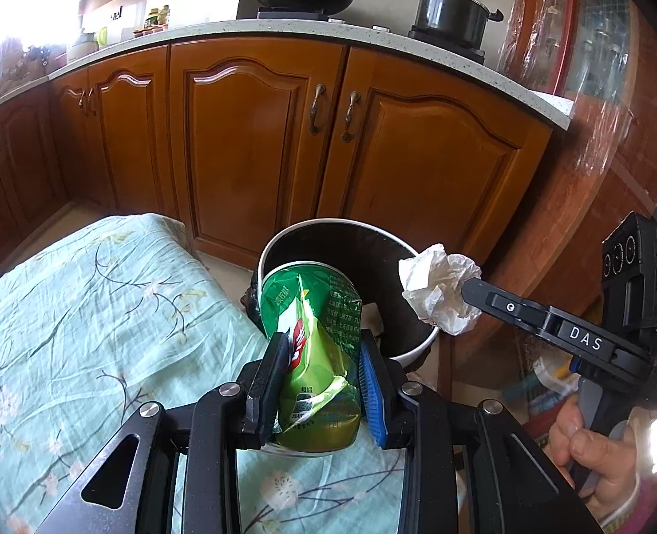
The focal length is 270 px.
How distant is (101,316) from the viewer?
8.24 inches

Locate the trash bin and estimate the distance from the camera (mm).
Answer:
[416, 352], 226 mm

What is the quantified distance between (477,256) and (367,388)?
65.1 cm

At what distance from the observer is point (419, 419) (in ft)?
0.21

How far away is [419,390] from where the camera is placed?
0.07 meters

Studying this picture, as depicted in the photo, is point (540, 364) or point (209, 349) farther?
point (540, 364)

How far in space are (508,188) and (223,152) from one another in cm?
68.3

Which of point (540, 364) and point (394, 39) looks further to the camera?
point (540, 364)

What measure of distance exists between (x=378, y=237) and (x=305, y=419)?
298mm

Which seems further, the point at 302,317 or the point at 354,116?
the point at 354,116

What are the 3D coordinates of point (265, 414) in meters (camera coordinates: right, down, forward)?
(-0.018, 0.043, 0.071)

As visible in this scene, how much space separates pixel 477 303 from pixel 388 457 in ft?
0.46

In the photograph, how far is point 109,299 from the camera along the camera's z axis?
22.6 cm

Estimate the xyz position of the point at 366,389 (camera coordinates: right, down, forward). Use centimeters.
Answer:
(1.4, 4.5, 9.2)

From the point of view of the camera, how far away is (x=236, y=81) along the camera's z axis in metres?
0.49

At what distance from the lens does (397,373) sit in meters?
0.09

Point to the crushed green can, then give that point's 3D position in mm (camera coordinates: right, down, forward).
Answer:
(316, 358), at (-4, 32, 92)

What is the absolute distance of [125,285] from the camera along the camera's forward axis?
9.65 inches

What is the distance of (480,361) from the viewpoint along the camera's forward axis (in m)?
0.68

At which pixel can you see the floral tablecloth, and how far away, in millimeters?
[88, 314], 206 millimeters
